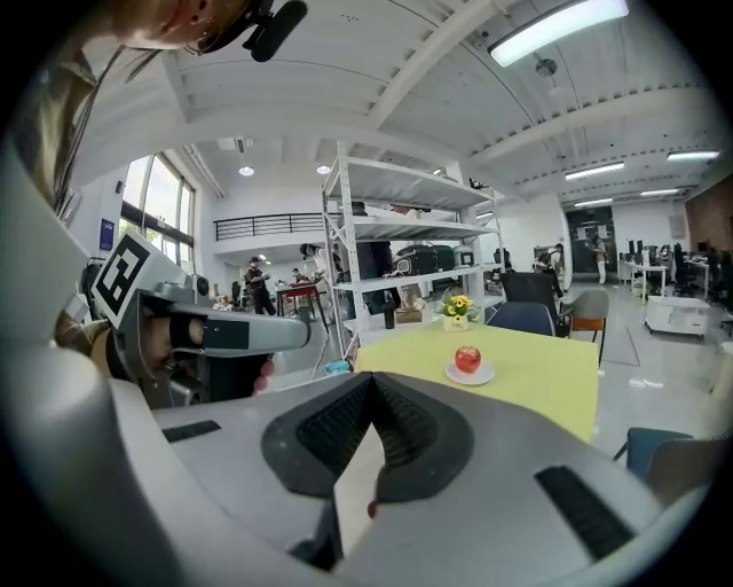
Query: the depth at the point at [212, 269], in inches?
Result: It's about 199 inches away.
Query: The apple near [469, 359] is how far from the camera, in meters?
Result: 0.45 meters, roughly.
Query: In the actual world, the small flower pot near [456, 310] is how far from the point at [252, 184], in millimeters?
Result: roughly 8273 millimeters
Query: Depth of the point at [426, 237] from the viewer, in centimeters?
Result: Roughly 203 centimeters from the viewpoint.
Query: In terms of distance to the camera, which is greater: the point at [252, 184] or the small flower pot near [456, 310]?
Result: It would be the point at [252, 184].
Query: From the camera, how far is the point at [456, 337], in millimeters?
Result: 754 millimeters, roughly.
